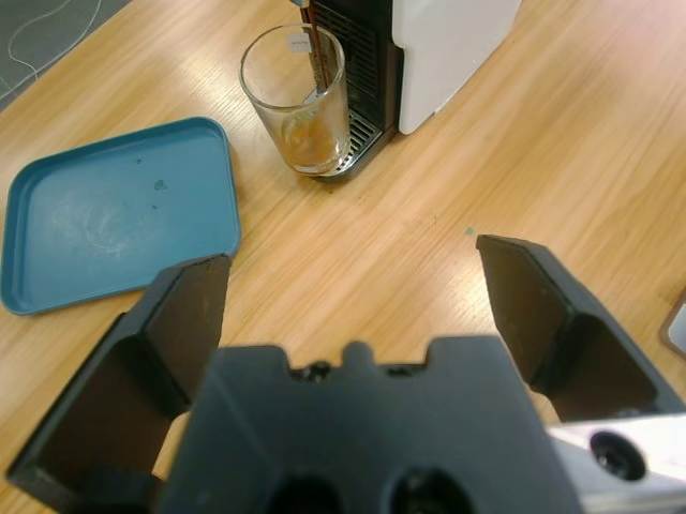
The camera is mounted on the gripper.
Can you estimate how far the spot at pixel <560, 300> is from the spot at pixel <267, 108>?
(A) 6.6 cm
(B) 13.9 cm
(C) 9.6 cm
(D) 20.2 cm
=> D
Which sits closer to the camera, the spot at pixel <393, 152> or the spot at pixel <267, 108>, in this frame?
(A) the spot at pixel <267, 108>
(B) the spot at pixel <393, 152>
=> A
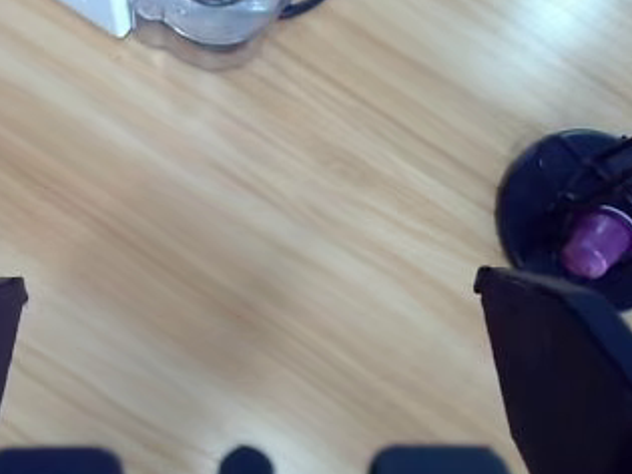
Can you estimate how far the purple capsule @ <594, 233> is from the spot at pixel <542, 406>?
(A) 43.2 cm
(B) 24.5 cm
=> B
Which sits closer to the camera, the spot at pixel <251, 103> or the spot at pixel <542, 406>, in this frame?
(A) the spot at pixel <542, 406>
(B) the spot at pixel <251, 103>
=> A
